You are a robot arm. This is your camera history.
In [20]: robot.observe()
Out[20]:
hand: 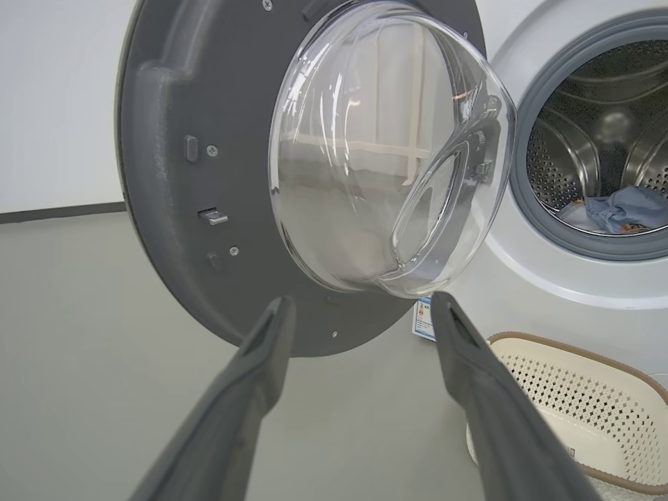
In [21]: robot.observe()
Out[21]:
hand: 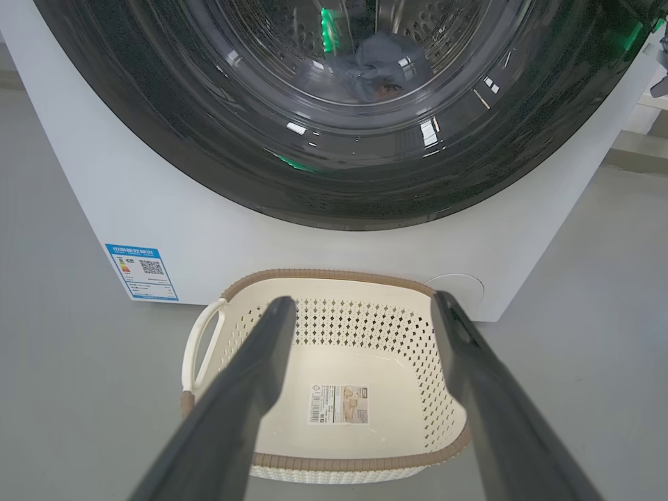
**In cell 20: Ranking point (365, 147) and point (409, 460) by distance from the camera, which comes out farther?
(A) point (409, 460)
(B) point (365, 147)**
A

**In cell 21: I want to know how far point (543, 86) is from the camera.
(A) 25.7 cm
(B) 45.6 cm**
A

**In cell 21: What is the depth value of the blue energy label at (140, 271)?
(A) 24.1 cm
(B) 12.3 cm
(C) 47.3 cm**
C

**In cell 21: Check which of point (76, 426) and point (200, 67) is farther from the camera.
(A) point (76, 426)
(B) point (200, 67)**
A

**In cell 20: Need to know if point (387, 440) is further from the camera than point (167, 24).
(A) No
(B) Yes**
B

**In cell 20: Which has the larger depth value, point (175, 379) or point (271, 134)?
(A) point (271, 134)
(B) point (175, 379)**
B

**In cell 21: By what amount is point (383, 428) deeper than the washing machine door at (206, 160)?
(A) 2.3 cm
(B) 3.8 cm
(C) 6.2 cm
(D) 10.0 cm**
D

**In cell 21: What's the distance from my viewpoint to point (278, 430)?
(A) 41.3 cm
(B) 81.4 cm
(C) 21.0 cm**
A

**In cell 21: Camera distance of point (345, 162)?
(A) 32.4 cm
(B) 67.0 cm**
A

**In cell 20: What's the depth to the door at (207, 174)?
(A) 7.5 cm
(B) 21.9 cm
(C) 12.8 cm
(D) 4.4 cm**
B

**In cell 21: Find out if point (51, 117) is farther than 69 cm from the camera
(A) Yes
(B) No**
B

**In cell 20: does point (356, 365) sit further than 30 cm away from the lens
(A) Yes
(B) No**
A

